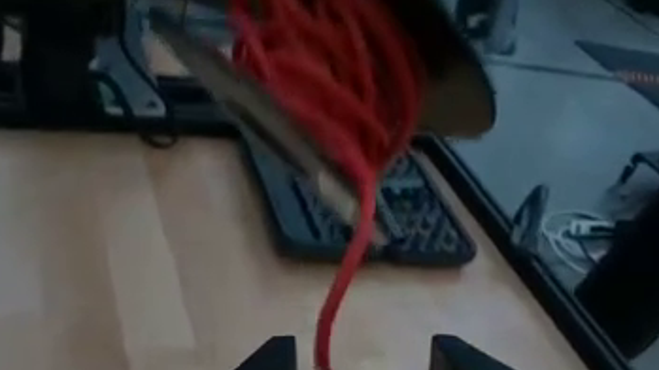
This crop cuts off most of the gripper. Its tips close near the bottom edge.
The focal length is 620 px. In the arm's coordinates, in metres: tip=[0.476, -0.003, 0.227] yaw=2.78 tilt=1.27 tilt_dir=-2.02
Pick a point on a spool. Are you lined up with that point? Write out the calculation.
Spool: pixel (320, 44)
Where the gripper would land if it went straight down: below the image
Gap right in the image ≈ -0.016 m
Gap up in the image ≈ 0.057 m
Image right, in the arm's axes = (cos(yaw), sin(yaw)) = (cos(2.78), sin(2.78)) = (-0.935, 0.354)
Image up, in the arm's axes = (-sin(yaw), cos(yaw)) = (-0.354, -0.935)
Move = gap right × image right + gap up × image up = -0.016 × (-0.935, 0.354) + 0.057 × (-0.354, -0.935) = (-0.005, -0.059) m
Target = tip + move = (0.476, -0.003) + (-0.005, -0.059) = (0.471, -0.062) m
Distance to move = √((-0.005)² + (-0.059)²) = 0.059 m
Lined up (within 0.02 m)? 0.059 ≥ 0.02, so no
